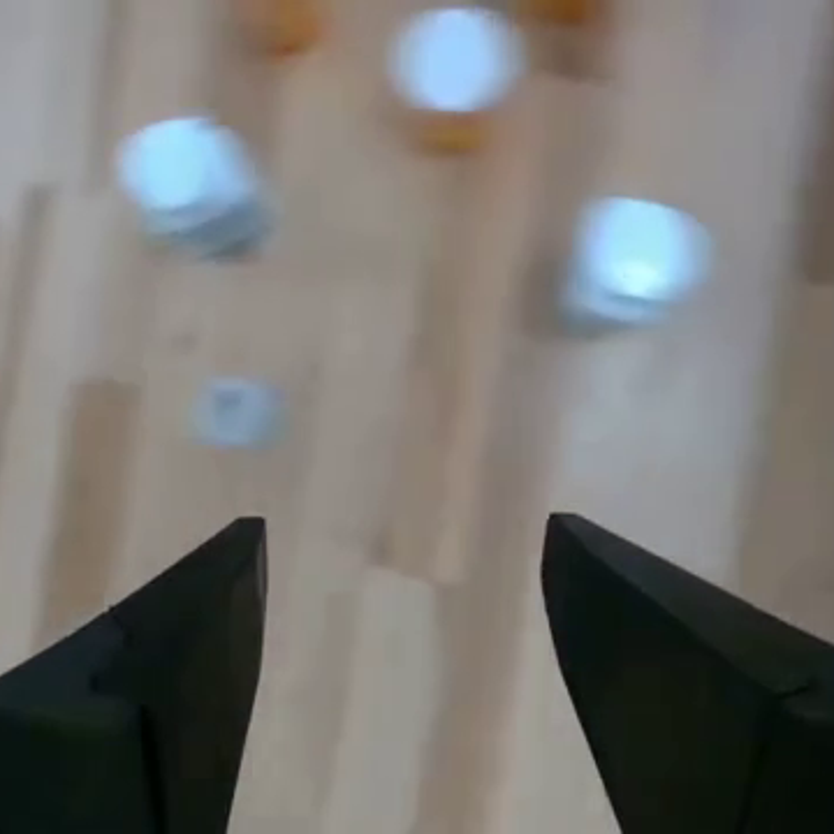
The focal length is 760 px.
To increase the gap between the white cap located at (457,49) and the white bottle located at (191,181) by moving only the white cap located at (457,49), do I sweep it left or right in the image? Answer in JSON.
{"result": "right"}

Should the operator aim the camera further right or left to frame the white bottle located at (191,181) in the middle? Answer in JSON.
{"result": "left"}

To extend this photo's scene beyond the white cap located at (457,49), continuing away from the gripper, should I add canvas on the left or right edge? Answer in JSON.
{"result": "right"}

